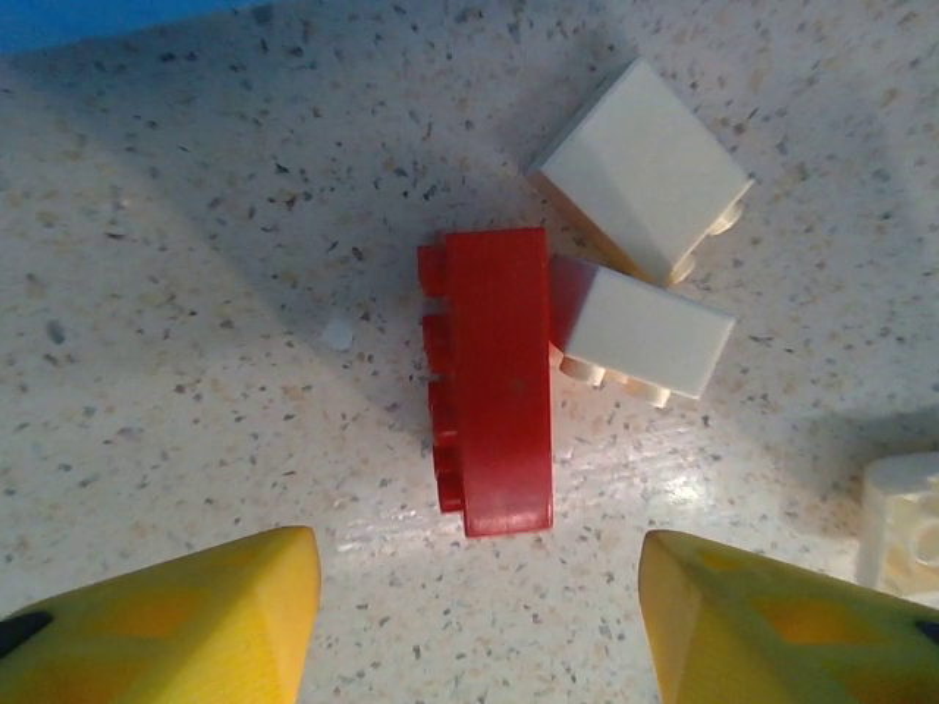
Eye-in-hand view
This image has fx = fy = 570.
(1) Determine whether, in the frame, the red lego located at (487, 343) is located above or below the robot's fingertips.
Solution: In the frame, the red lego located at (487, 343) is above the robot's fingertips.
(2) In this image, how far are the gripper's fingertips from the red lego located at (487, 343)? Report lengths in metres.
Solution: Around 0.040 m to the red lego located at (487, 343).
